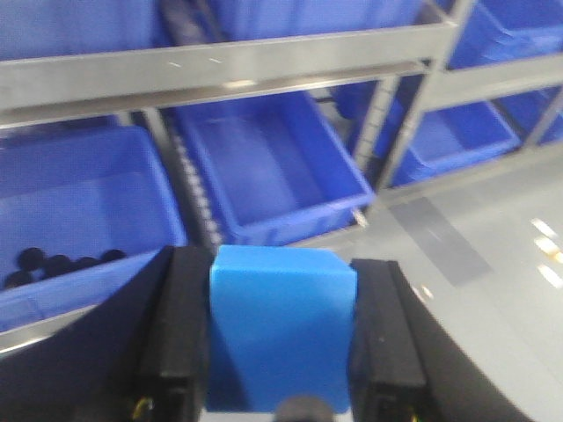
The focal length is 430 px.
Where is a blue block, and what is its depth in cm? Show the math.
Location: (281, 326)
Endpoints: (280, 402), (284, 247)
Apparent size = √((284 - 280)² + (402 - 247)²) = 155 px
Real size ≈ 4.0 cm
Distance from the camera = focal length × real size / apparent size = 430 × 4.0 / 155 = 11.1 cm
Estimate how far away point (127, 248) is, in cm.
98.3
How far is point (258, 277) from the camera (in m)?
0.103
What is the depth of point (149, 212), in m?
1.033
